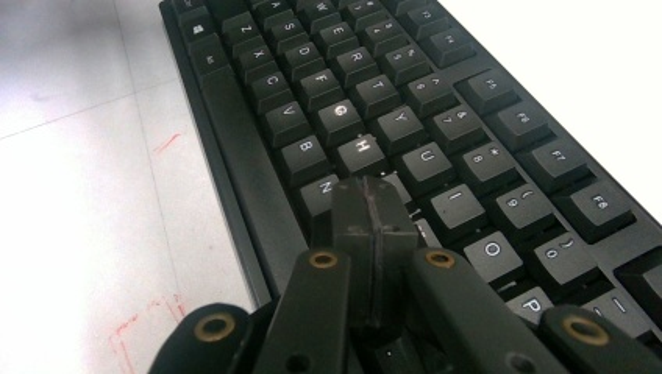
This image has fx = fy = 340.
**how far between the surface at (x=119, y=189) and the surface at (x=508, y=38)
Use centimeters.**
20.2 cm

**Is it more than 20 cm from the camera to the surface at (x=573, y=299)?**
no

**Using depth, how far is the surface at (x=625, y=145) from the surface at (x=203, y=89)? Use centimeters.**
18.3 cm

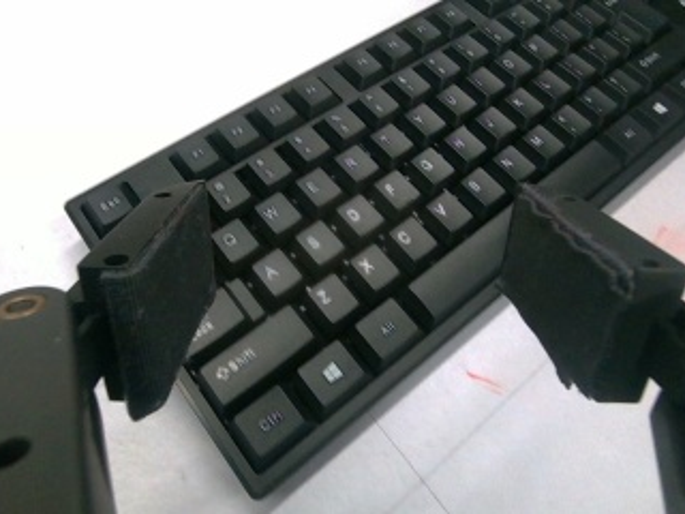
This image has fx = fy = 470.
**how far between the surface at (x=474, y=76) and the surface at (x=279, y=307)
Use centimeters.**
13.6 cm

**Is it more than 10 cm from the camera to the surface at (x=510, y=118)?**
yes

**Using depth, how far is the surface at (x=510, y=118) from the surface at (x=16, y=300)? Use centimeters.**
19.5 cm

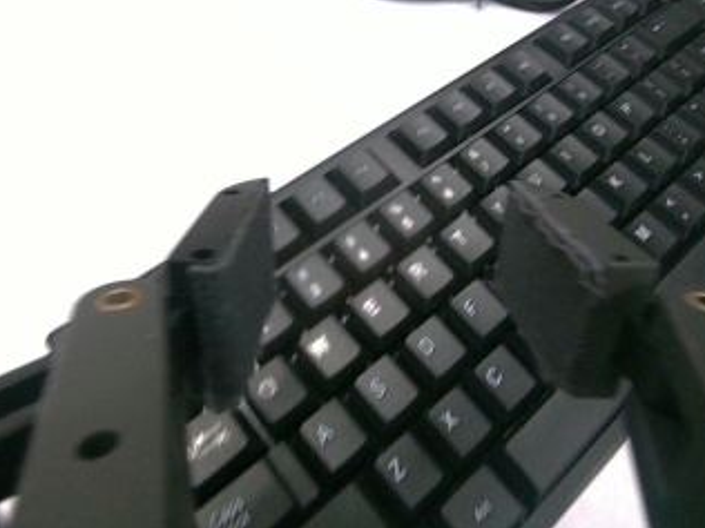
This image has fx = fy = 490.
**how far between the surface at (x=326, y=76) and the surface at (x=244, y=301)
Use centimeters.**
15.7 cm

**Is it more than 30 cm from the camera to the surface at (x=409, y=446)?**
no

**Using depth, how far is the surface at (x=701, y=181) from the surface at (x=52, y=194)? Use centimeters.**
23.7 cm

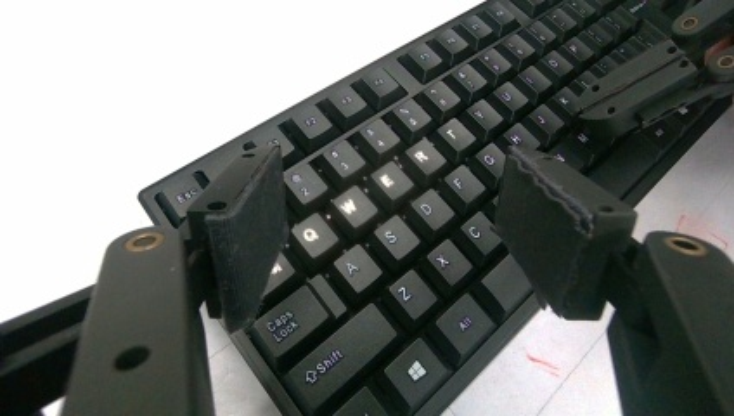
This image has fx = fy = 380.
**how far between the surface at (x=412, y=331) and the surface at (x=688, y=45)
Use centimeters.**
15.7 cm

**Is it more than 40 cm from the camera to the surface at (x=149, y=120)?**
no

**Using depth, how far is the surface at (x=89, y=227) from the surface at (x=149, y=120)? Use centimeters.**
5.4 cm

